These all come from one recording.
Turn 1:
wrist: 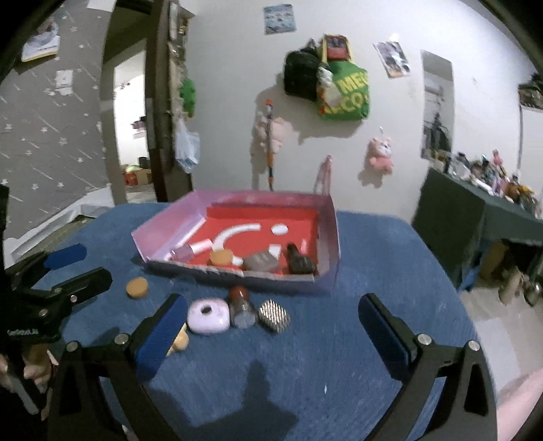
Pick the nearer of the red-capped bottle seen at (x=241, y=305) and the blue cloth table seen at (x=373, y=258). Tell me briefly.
The red-capped bottle is closer.

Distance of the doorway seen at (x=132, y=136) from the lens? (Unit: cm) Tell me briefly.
Estimated at 353 centimetres.

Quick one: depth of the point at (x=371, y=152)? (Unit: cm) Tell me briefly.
122 centimetres, roughly.

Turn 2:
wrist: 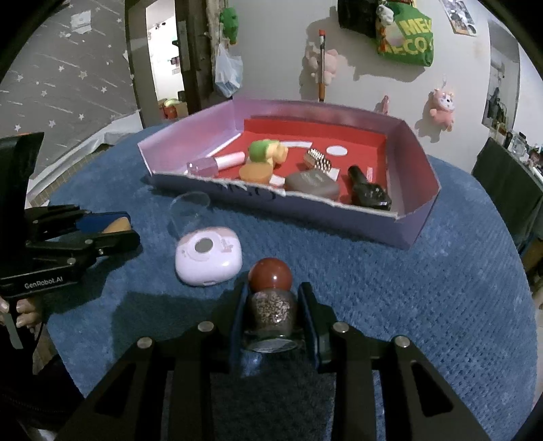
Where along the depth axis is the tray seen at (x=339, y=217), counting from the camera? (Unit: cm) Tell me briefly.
The camera is 16 centimetres from the tray seen at (x=339, y=217).

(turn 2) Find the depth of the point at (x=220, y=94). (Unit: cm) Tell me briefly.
Maybe 83 centimetres.

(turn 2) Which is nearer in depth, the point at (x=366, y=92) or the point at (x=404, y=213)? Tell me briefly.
The point at (x=404, y=213).

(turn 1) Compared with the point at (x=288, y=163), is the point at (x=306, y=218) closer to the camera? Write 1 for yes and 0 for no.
1

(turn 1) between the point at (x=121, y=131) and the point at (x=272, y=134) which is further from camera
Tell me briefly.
The point at (x=121, y=131) is farther.

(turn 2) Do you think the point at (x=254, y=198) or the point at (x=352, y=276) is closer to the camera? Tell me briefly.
The nearer one is the point at (x=352, y=276).

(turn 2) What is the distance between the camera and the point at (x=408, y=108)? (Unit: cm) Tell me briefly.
Its depth is about 87 centimetres.

